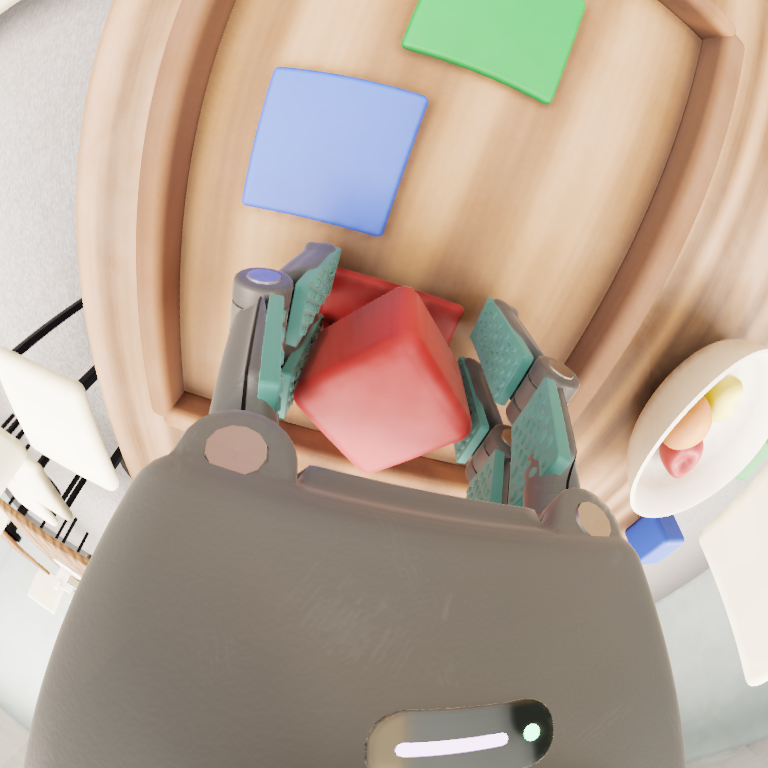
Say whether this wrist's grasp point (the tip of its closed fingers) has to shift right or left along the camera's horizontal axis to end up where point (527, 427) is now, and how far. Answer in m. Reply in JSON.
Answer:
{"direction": "right", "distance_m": 0.033}

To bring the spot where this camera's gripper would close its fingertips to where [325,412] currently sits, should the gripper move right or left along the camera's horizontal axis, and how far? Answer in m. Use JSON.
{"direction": "left", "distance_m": 0.024}

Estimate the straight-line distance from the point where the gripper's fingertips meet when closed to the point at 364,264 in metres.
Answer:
0.037

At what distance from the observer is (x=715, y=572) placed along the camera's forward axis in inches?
15.29

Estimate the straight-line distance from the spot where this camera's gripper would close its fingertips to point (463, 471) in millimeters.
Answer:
107

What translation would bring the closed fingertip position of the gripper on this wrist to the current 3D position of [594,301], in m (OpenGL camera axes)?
(0.095, 0.023, -0.008)

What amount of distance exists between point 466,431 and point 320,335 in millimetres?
68

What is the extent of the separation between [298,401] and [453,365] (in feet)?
0.196

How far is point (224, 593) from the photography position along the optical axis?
24 mm

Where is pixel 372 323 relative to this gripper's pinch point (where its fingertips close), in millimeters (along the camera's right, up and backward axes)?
(-9, 4, 17)

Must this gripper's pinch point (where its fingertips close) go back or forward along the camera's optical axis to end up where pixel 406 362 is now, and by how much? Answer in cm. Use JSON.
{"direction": "back", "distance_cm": 3.3}

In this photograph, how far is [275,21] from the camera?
7.1 cm

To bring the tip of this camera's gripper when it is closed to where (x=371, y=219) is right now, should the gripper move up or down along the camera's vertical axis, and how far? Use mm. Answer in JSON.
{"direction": "up", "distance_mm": 47}

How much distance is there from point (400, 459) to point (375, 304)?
5.8 centimetres

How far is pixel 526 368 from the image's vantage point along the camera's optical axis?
9.7 centimetres

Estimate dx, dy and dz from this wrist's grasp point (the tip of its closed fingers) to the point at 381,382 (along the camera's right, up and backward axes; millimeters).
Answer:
(-6, -15, 28)

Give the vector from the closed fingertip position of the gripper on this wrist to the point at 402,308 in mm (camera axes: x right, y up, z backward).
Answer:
(1, 9, 20)

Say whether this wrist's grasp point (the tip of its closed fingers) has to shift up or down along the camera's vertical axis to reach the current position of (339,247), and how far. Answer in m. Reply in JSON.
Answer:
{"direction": "up", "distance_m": 0.040}

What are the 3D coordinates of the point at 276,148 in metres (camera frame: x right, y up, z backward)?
(-0.040, 0.089, -0.102)

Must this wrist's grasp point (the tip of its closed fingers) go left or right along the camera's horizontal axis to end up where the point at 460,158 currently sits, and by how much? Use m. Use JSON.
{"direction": "right", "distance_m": 0.024}
